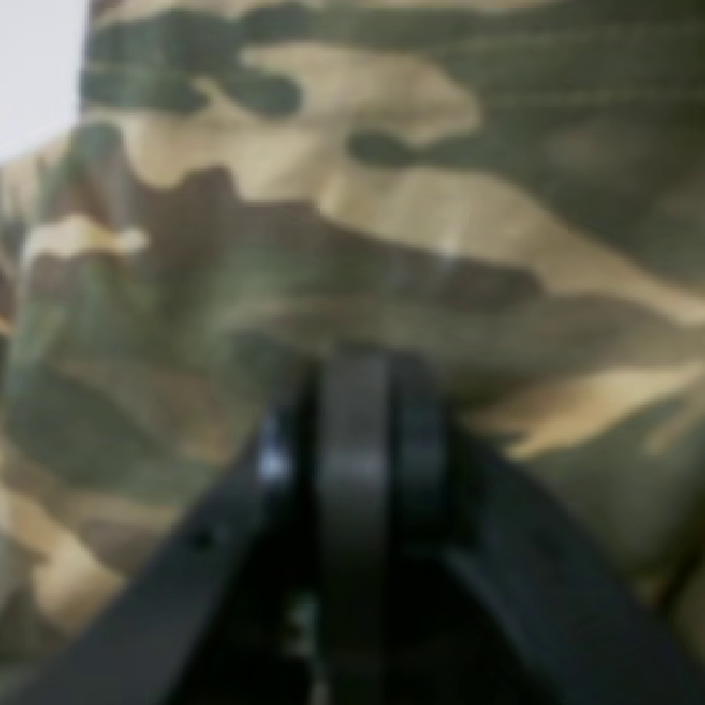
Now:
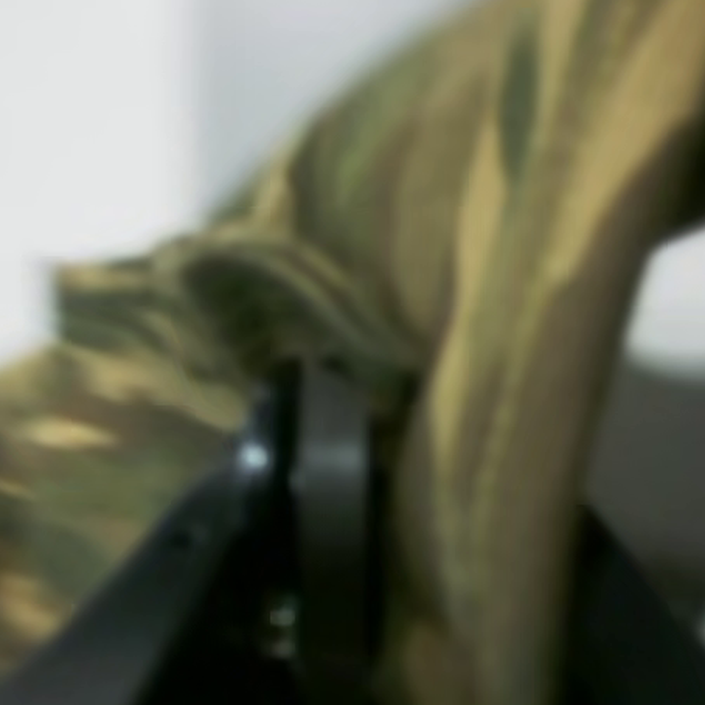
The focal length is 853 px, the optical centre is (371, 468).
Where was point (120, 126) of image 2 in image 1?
out of view
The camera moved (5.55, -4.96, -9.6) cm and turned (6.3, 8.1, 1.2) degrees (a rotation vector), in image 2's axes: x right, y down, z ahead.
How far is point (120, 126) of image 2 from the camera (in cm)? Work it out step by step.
Match in image 1: out of view, so can't triangulate
Depth ~ 25.2 cm
